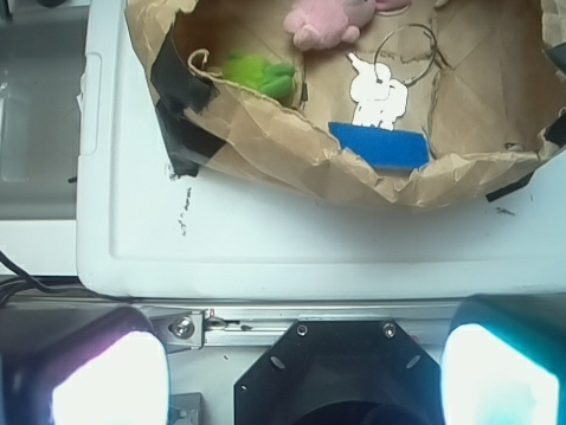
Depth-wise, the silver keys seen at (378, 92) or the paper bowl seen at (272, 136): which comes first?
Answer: paper bowl
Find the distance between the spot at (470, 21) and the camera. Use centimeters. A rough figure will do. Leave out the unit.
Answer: 29
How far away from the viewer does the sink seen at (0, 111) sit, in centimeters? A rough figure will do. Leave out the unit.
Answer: 32
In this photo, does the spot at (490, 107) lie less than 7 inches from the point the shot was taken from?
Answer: No
